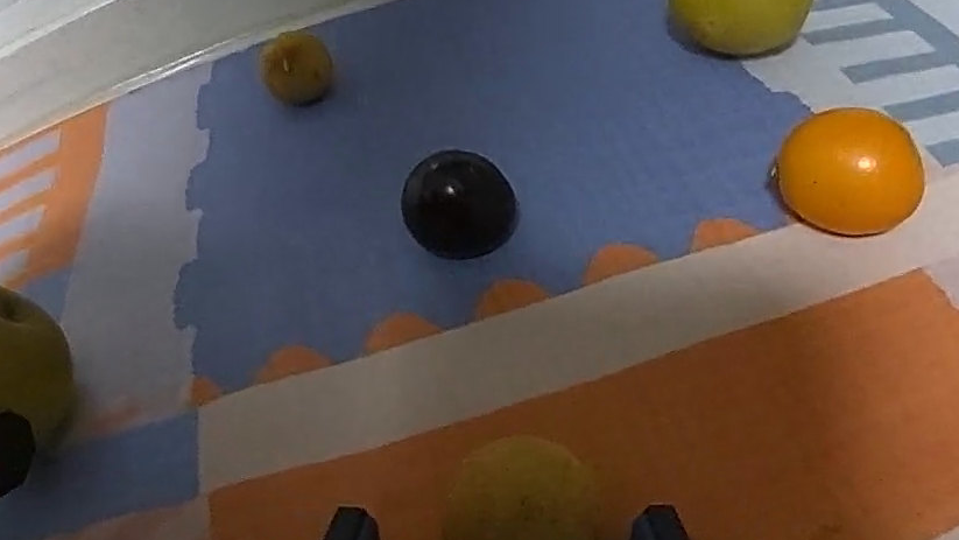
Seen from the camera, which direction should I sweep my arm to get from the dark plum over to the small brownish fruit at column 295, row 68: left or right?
left
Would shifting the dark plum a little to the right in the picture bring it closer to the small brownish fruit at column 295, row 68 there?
no
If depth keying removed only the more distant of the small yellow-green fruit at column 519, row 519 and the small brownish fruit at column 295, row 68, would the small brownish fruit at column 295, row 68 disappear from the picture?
yes
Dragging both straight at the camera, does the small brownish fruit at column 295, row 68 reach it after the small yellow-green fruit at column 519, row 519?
yes
